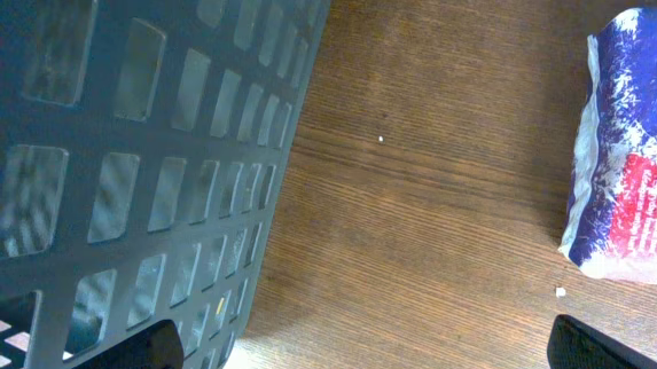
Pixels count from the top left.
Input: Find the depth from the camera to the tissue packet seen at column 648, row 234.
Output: approx. 6.9 inches
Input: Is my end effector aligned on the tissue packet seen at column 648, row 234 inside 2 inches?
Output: nope
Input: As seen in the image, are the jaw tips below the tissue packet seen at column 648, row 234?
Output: yep
